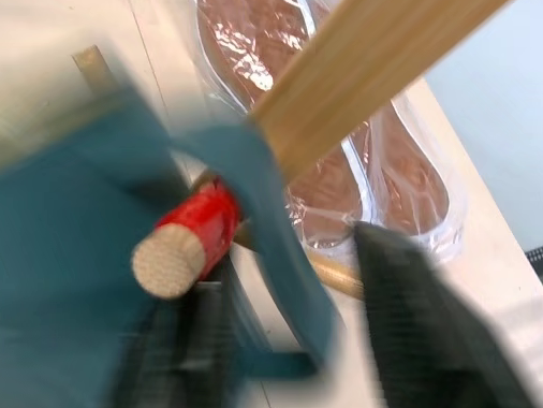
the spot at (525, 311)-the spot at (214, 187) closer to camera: spot at (214, 187)
